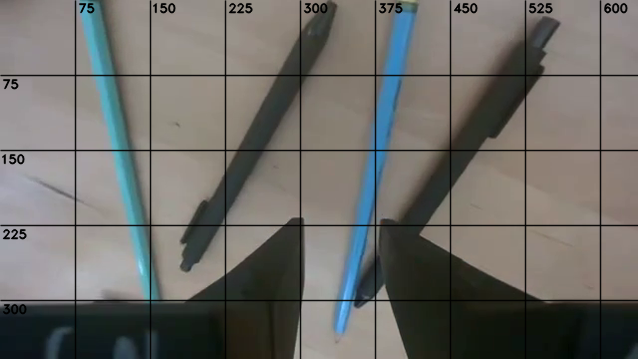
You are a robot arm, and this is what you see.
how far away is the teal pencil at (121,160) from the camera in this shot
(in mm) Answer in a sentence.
The range from the camera to the teal pencil at (121,160) is 151 millimetres.
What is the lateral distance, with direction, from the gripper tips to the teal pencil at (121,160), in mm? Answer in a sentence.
Seen from the wrist camera, the teal pencil at (121,160) is offset from the fingertips by 104 millimetres left.
